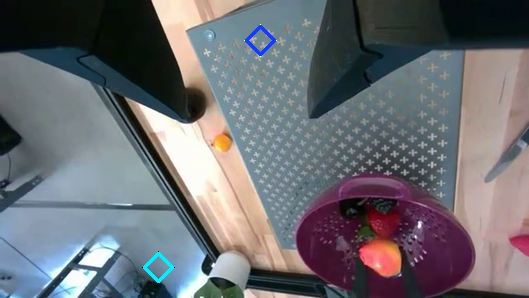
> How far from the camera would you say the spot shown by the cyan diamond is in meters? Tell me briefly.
Somewhere near 2.97 metres.
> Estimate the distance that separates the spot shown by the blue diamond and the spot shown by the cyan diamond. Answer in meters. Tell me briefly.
Around 3.29 metres, point to point.
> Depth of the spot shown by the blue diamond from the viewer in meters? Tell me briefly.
The depth is 0.23 metres.
